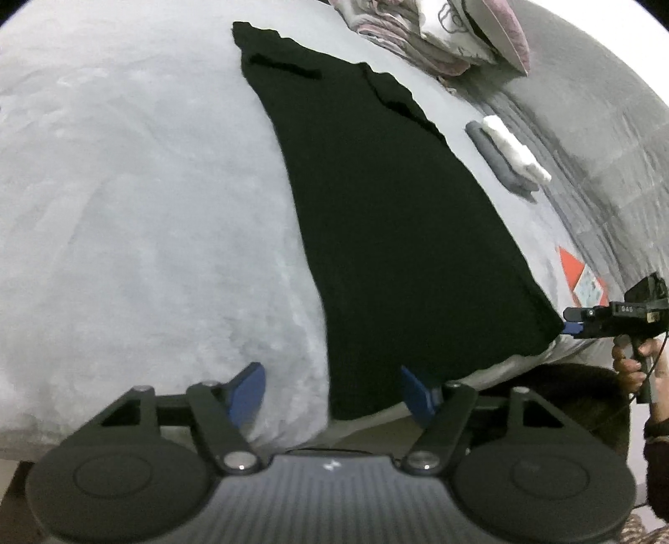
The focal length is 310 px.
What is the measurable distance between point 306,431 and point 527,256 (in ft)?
1.45

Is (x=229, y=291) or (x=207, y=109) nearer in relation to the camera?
(x=229, y=291)

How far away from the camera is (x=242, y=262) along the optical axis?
169 millimetres

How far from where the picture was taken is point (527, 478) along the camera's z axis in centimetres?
4.6

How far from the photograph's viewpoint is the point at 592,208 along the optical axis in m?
0.62

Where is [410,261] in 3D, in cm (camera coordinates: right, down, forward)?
(6.4, -2.7, 24.7)

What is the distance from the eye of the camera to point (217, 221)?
17.3 centimetres

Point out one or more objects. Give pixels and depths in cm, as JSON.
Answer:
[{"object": "black garment", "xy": [388, 218], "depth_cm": 26.0}, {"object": "pale grey bed", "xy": [125, 209], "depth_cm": 14.5}]

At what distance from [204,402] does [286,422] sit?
0.06m

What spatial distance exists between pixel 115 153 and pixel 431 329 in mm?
255

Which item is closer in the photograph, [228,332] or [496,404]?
[496,404]

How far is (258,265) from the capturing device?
6.84 inches

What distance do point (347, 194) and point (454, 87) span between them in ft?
3.48

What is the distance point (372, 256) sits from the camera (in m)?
0.23

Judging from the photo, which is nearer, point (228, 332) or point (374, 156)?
point (228, 332)

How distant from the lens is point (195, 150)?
0.19 m

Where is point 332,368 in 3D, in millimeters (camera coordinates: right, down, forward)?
(0, 40, 168)

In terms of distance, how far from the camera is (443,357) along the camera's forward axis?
215 millimetres
